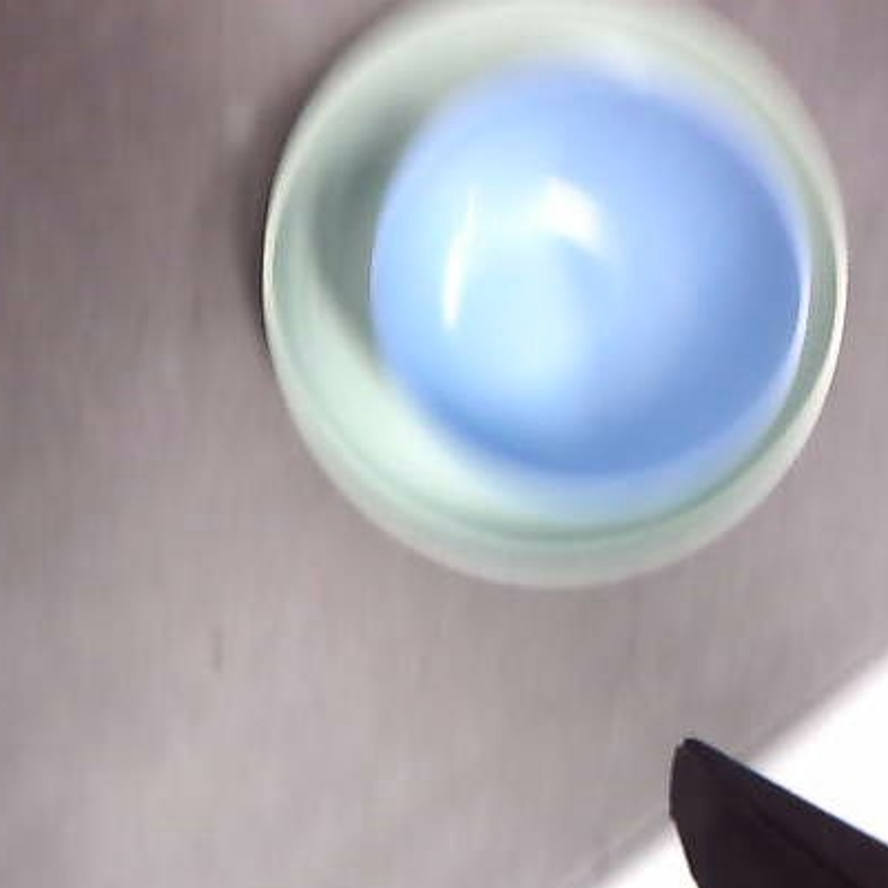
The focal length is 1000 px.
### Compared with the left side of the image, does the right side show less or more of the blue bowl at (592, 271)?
More

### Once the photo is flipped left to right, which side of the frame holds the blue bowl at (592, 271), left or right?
Left

